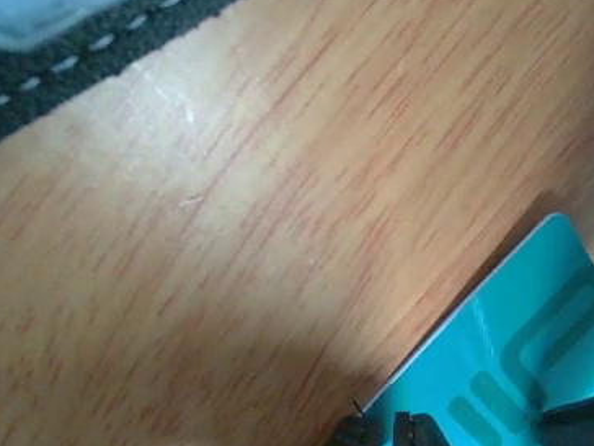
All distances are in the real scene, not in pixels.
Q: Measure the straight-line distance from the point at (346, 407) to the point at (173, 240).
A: approx. 4.2 centimetres
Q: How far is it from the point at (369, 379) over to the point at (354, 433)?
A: approx. 1.0 centimetres
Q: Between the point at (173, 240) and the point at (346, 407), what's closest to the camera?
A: the point at (173, 240)
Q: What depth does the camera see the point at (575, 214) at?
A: approx. 10.7 centimetres
